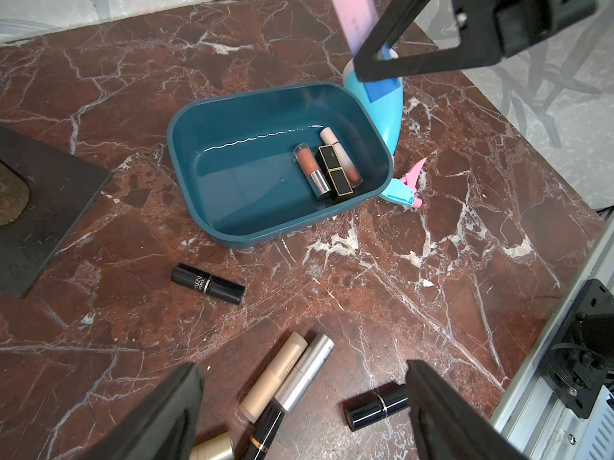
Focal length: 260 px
Query: Depth check: which is nearer the camera, the surface at [174, 314] or the surface at [557, 433]?
Result: the surface at [174, 314]
Query: distance from the surface at [15, 154] to the surface at [174, 314]?
Result: 24.4 cm
Query: i need the depth for the surface at [410, 403]
Result: 9.2 cm
Query: quick check: the surface at [524, 125] or the surface at [549, 230] closer to cam?
Result: the surface at [549, 230]
Query: How far away does the surface at [15, 154] sit from the point where this was shot?
Result: 27.7 cm
Query: Where along the depth axis is the surface at [137, 273], counting from the camera?
Result: 27.0 cm
